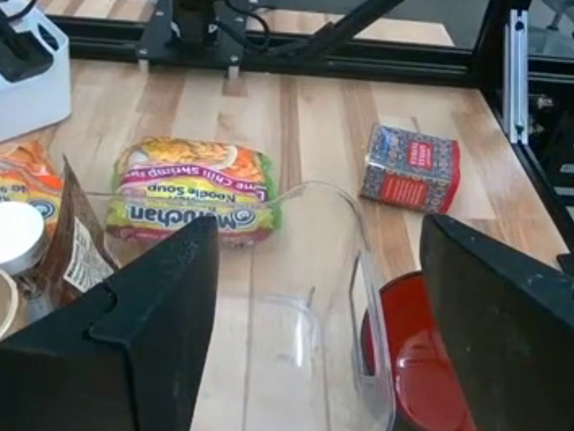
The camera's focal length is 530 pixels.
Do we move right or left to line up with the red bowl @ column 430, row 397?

Right.

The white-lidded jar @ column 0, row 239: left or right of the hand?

Left.

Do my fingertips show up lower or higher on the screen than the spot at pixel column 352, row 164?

Lower.

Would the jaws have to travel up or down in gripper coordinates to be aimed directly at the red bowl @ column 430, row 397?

Down.

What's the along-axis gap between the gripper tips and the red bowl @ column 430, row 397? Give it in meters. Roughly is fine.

0.15 meters.

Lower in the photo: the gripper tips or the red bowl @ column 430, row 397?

The red bowl @ column 430, row 397.

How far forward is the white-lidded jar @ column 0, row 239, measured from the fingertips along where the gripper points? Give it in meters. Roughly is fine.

0.14 meters.

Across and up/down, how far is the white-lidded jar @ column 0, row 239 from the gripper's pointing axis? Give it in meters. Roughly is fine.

0.16 meters left, 0.08 meters down.

